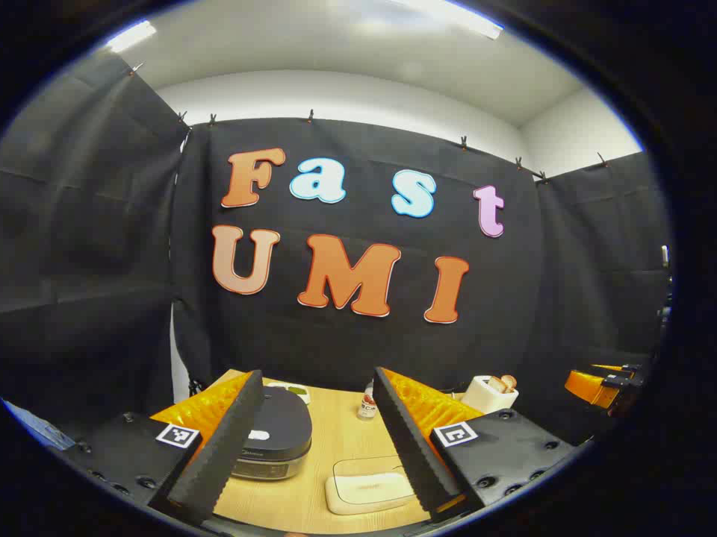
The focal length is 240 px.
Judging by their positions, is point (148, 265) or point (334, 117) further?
point (334, 117)

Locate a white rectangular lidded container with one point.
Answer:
(370, 484)

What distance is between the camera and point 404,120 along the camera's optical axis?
91.5 centimetres

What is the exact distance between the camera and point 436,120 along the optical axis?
34.90 inches

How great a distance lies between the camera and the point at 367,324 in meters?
0.903

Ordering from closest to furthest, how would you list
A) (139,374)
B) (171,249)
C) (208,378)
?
1. (139,374)
2. (171,249)
3. (208,378)

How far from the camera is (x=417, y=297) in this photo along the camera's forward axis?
899 mm

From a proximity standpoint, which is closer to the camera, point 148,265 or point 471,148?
point 148,265

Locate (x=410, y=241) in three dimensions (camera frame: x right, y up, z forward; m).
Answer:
(0.203, 0.118, 0.902)

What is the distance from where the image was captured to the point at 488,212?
0.891 m

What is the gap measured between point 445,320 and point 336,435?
62.0cm

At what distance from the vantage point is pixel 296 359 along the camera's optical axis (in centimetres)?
89.1

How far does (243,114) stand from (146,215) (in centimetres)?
78.3

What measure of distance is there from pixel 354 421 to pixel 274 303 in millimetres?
590

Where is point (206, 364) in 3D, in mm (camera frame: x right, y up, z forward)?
(-762, -576, 959)

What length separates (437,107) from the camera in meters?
0.865

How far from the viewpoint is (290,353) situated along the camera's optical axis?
2.920ft

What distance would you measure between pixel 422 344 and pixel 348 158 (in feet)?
3.012
